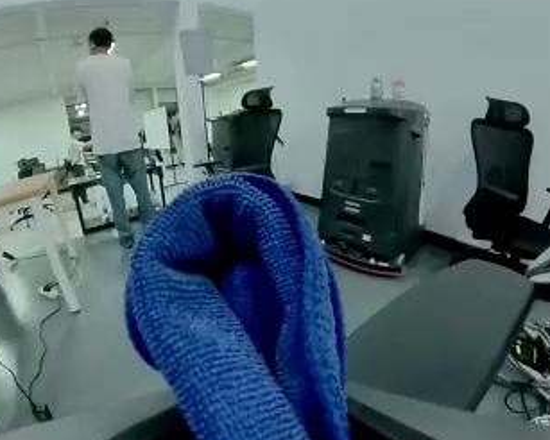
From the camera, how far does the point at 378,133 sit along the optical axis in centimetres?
144.2

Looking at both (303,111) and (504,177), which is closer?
(504,177)

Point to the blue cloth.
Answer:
(235, 312)

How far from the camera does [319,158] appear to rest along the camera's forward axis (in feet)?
8.855

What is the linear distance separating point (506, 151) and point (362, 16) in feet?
5.149

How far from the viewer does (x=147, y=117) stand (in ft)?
18.277

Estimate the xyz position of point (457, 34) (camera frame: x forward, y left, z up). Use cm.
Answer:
(150.8, -126.3, 132.0)

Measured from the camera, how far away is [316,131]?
2.669 metres

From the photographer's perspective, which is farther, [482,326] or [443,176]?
[443,176]

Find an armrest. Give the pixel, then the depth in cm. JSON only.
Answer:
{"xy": [439, 330], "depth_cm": 15.4}

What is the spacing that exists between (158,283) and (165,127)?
5806mm

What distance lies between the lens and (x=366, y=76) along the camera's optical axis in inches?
83.78

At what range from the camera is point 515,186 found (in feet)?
4.497

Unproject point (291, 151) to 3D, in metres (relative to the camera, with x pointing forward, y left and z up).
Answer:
(2.975, -0.179, 0.768)

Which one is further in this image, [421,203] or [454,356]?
[421,203]

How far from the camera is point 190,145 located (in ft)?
9.499

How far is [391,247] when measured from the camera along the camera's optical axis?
62.63 inches

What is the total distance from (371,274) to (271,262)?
1747mm

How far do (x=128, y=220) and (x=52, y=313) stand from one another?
980 millimetres
